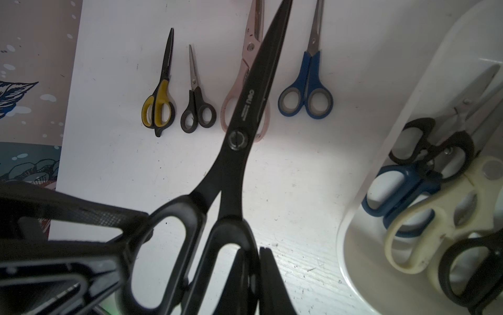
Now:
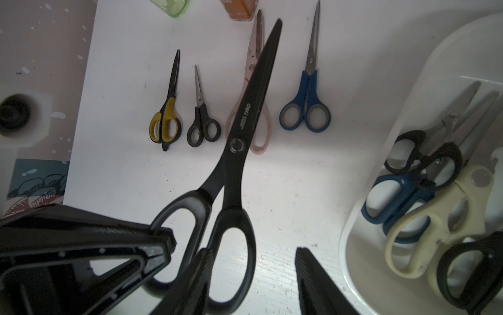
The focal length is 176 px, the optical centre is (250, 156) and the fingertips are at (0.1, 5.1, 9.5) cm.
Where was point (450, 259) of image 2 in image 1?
[454, 254]
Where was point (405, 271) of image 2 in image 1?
[405, 265]
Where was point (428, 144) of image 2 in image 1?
[438, 133]
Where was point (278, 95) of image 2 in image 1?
[278, 77]
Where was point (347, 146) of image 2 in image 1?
[349, 135]
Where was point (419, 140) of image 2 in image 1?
[428, 128]
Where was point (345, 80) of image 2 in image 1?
[350, 62]
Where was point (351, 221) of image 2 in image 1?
[350, 213]
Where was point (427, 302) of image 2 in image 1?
[427, 298]
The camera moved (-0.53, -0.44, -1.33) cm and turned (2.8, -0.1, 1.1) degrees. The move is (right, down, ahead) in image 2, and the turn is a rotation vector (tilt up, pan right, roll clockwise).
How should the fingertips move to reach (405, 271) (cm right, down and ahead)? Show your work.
Same point in image 1: (405, 265)
Lens distortion: small
Corrected for the turn = (405, 265) rotated by (-2.8, 0.1, -1.1) degrees = (413, 274)
Shift in x = 413 − 405 = 8 px, too small to triangulate
Estimated depth ≈ 17.5 cm
Right of the camera ≈ 15.4 cm
Down from the camera ≈ 10.6 cm
Offset = (right, down, depth) − fingertips = (15.4, 10.6, 17.5) − (0.1, 5.1, 9.5) = (15.3, 5.5, 8.0) cm
Between the fingers? no
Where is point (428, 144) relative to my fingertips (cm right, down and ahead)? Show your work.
Same point in image 1: (438, 133)
Lens distortion: small
Corrected for the turn = (438, 133) rotated by (-2.8, 0.1, -1.1) degrees = (437, 138)
Shift in x = 437 − 428 = 9 px, too small to triangulate
Estimated depth ≈ 18.4 cm
Right of the camera = (x − centre x) × depth / focal length = (428 − 250) × 18.4 / 176 = 18.6 cm
Down from the camera = (y − centre y) × depth / focal length = (144 − 156) × 18.4 / 176 = -1.3 cm
Offset = (right, down, depth) − fingertips = (18.6, -1.3, 18.4) − (0.1, 5.1, 9.5) = (18.5, -6.4, 8.9) cm
Between the fingers? no
